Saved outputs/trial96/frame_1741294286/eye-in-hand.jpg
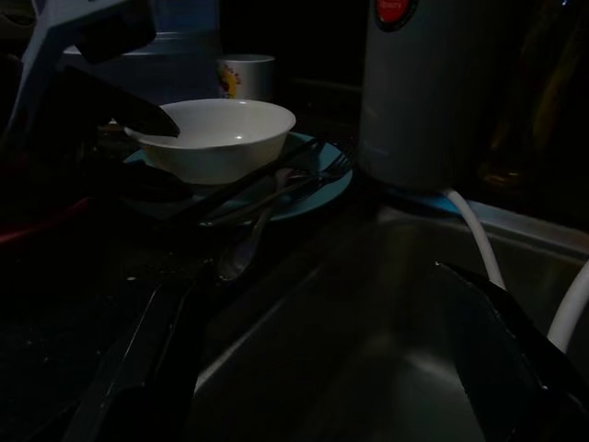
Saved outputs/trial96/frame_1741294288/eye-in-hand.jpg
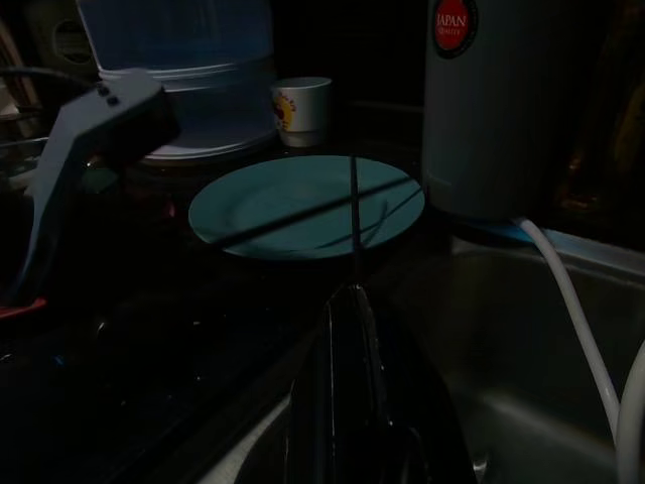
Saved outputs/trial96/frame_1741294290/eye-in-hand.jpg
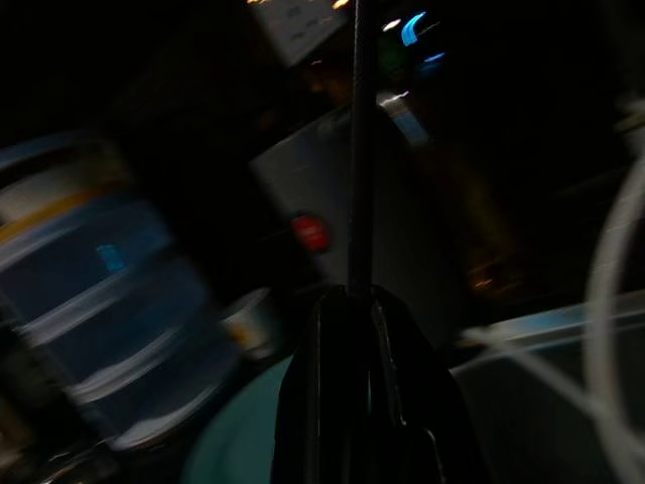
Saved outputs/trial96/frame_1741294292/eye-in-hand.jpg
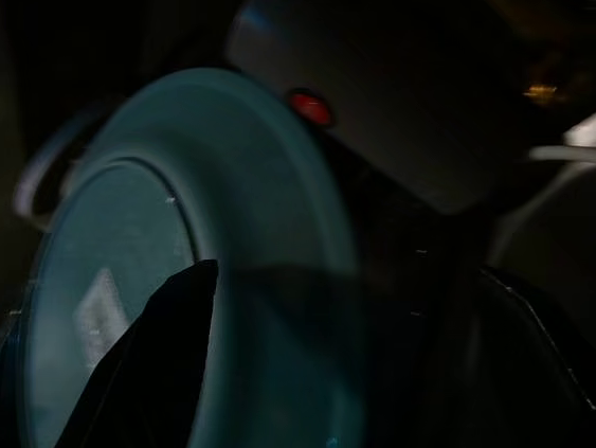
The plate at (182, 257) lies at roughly 12.8 centimeters from the camera.
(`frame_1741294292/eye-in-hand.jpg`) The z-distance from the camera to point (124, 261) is 15.6 centimeters.
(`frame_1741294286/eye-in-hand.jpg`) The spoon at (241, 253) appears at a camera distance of 26.1 centimeters.
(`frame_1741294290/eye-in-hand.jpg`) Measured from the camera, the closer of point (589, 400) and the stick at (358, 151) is the stick at (358, 151).
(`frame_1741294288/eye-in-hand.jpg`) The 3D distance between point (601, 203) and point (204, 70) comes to 47.1 centimeters.
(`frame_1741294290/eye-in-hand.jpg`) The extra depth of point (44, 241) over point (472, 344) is 10.0 centimeters.
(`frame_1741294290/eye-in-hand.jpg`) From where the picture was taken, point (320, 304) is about 9.0 centimeters away.
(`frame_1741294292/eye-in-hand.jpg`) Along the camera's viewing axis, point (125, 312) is 14.5 centimeters out.
